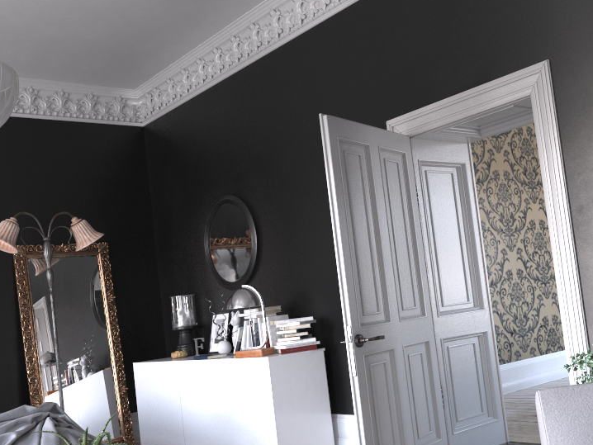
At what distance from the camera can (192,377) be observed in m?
6.53

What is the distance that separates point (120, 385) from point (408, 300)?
13.1 ft

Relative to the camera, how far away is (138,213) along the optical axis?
27.5ft

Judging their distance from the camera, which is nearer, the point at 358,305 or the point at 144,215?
the point at 358,305

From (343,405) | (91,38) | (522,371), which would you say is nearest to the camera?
(343,405)

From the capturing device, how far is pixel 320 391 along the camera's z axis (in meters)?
5.85

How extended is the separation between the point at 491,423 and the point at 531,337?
11.6 ft

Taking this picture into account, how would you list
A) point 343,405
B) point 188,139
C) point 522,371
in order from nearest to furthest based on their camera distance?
point 343,405 → point 188,139 → point 522,371

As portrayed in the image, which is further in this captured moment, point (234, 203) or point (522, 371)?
point (522, 371)

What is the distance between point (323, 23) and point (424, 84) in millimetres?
1275

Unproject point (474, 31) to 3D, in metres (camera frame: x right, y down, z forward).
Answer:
(1.17, -1.25, 4.83)

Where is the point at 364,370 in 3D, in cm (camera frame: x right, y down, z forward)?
(41, 89, 434)

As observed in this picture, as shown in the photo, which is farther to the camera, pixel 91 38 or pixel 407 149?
pixel 91 38

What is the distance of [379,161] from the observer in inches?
192

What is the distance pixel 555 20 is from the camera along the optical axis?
4.35 metres

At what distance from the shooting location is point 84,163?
26.6 feet

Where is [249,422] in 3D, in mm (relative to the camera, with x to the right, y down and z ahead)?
(-374, 1601, 5819)

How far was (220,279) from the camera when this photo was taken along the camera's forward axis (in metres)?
7.28

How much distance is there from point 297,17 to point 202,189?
218 centimetres

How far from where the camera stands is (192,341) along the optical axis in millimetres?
7531

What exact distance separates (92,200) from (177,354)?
80.6 inches

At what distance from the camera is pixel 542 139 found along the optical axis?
442 centimetres

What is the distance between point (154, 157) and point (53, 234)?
142 cm
